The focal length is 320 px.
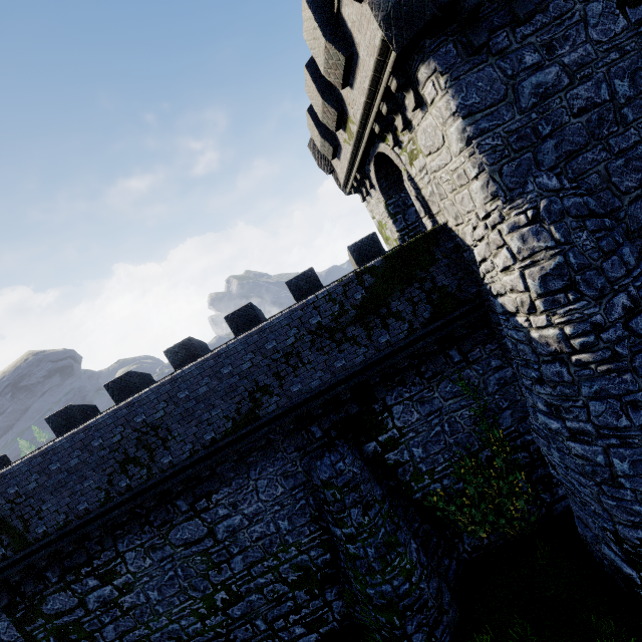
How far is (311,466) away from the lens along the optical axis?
33.6 feet

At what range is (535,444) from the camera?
412 inches

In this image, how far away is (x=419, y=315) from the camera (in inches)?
373

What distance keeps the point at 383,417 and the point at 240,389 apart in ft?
15.1

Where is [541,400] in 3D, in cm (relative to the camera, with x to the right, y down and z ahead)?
(535, 194, 780)

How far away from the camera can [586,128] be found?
21.4 ft

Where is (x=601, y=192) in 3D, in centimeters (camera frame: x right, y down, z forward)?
(582, -268, 666)

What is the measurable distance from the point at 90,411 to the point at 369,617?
13.8 meters

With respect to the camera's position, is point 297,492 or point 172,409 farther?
point 297,492

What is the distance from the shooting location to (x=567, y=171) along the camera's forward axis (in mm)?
6609

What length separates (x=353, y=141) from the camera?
1113 centimetres

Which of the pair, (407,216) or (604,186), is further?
(407,216)

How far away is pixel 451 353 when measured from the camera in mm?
10109

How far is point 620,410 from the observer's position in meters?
6.46

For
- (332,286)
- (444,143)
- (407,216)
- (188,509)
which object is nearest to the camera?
(444,143)

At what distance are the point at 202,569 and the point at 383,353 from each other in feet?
30.8

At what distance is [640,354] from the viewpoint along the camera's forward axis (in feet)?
20.5

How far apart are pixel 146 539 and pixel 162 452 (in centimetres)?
337

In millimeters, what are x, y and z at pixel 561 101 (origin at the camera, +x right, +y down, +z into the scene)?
(4844, -4420, 6473)

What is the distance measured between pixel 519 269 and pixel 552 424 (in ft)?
12.9

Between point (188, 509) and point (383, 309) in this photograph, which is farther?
point (188, 509)

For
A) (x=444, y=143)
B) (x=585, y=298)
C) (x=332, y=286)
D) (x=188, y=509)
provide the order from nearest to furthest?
1. (x=585, y=298)
2. (x=444, y=143)
3. (x=332, y=286)
4. (x=188, y=509)

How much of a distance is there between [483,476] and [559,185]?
8703mm
